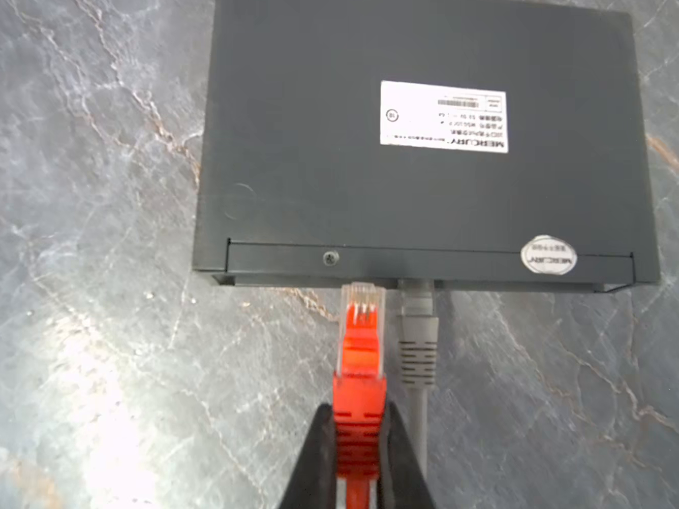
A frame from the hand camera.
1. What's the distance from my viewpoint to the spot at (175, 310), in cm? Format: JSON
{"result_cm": 12.9}
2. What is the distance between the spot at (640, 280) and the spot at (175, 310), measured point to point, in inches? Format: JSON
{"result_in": 6.5}
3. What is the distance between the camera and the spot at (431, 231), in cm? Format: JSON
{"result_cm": 11.3}
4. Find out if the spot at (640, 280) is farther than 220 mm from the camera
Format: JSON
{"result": false}
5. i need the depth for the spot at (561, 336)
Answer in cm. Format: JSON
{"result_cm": 13.8}
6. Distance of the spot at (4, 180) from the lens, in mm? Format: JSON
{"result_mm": 129}
